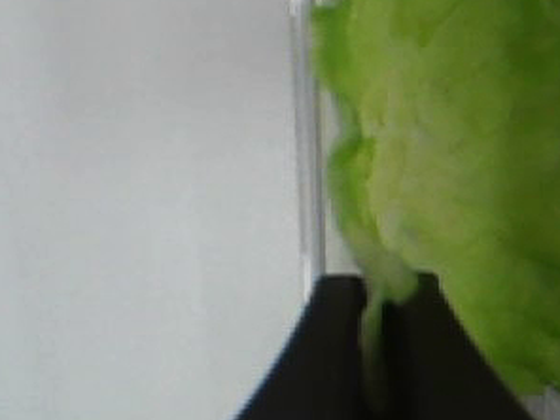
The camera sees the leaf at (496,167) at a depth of 16.4 cm.
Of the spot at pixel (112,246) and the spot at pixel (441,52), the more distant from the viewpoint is the spot at pixel (112,246).
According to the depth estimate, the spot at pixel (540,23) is 15.4 cm from the camera.
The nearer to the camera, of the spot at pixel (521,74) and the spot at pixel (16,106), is the spot at pixel (521,74).
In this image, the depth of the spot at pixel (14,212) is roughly 19.2 cm.
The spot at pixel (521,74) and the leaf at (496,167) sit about 1.7 cm from each other.
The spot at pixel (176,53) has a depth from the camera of 17.4 cm.
